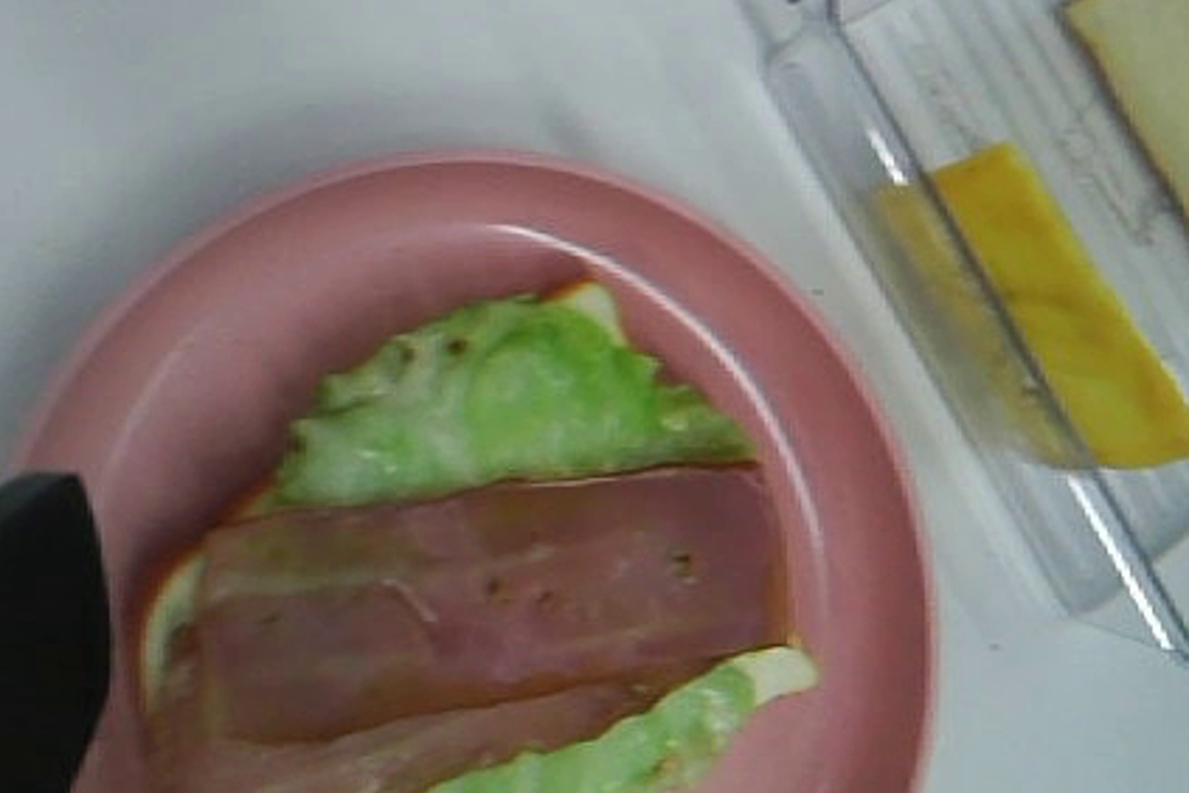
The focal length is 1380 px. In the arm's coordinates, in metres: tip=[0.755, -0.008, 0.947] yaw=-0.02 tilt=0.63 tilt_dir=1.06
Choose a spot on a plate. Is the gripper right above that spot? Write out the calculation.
Plate: pixel (170, 409)
Where the gripper would land: (357, 497)
Offset right in the picture: about -0.037 m
Offset up in the picture: about 0.017 m
Picture right, in the arm's axes = (cos(yaw), sin(yaw)) = (cos(-0.02), sin(-0.02)) = (1.000, -0.020)
Picture up, in the arm's axes = (-sin(yaw), cos(yaw)) = (0.020, 1.000)
Move = offset right * picture right + offset up * picture up = -0.037 * (1.000, -0.020) + 0.017 * (0.020, 1.000) = (-0.037, 0.018) m
Goal = tip + move = (0.755, -0.008) + (-0.037, 0.018) = (0.718, 0.010) m
Distance to move = sqrt((-0.037)^2 + 0.018^2) = 0.041 m
Lined up (within 0.02 m)? 0.041 >= 0.02, so no
